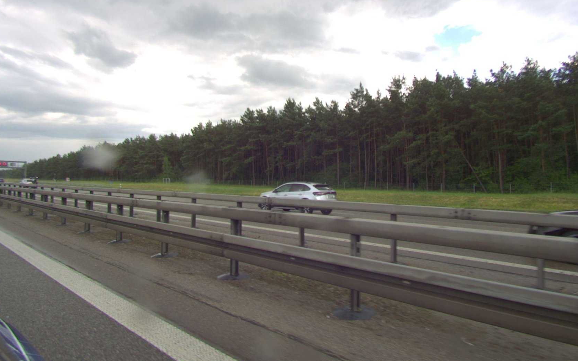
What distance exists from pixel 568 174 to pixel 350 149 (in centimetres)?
2800

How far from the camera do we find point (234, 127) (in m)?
79.4

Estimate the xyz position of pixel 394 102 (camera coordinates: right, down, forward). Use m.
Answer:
(15.25, -11.01, 49.29)

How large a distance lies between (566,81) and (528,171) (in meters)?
10.7

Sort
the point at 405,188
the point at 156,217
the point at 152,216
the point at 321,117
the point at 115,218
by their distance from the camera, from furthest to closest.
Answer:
the point at 321,117 > the point at 405,188 > the point at 152,216 > the point at 115,218 > the point at 156,217

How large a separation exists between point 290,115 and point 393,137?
17.8m

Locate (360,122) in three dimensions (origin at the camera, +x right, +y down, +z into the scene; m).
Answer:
(10.80, -8.61, 52.08)

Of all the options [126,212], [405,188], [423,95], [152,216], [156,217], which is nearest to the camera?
[156,217]

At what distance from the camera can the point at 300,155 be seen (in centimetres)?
7207

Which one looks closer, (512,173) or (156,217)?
(156,217)

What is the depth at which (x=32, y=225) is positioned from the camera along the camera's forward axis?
10571 mm

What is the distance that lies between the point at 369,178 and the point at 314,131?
11.9m

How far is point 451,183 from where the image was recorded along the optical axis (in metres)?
43.8

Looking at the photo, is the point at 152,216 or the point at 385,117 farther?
the point at 385,117

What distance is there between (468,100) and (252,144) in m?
37.5

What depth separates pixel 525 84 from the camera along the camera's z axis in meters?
36.3

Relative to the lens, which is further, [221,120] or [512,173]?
[221,120]

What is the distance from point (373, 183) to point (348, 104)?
45.1ft

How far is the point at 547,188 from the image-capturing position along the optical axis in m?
37.1

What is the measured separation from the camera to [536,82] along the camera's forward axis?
3470 centimetres

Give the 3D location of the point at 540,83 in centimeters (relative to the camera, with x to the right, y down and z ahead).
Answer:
(2545, -955, 3456)

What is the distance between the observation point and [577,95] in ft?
116

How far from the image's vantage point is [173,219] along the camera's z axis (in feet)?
40.0
